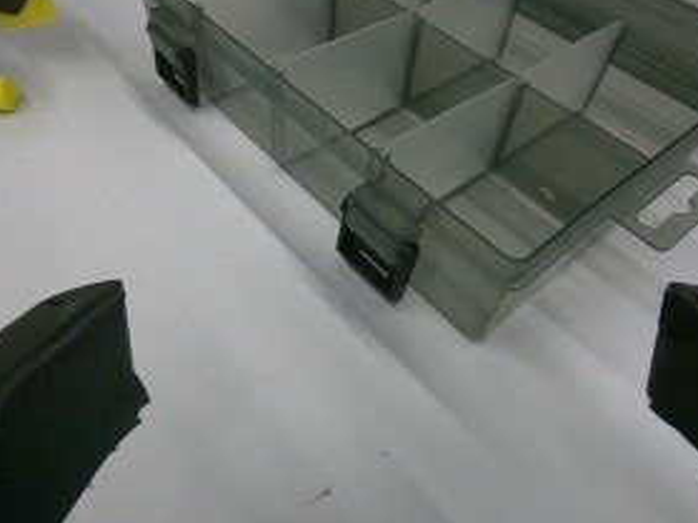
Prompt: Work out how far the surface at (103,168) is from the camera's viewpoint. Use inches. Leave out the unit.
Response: 7.7

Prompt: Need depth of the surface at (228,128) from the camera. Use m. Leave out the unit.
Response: 0.213

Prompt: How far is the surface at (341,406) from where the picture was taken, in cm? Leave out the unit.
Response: 14.7

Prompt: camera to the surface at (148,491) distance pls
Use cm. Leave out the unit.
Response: 13.0

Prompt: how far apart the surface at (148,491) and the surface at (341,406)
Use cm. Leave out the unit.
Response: 5.2

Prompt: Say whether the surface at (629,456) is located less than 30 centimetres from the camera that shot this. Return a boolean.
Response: true

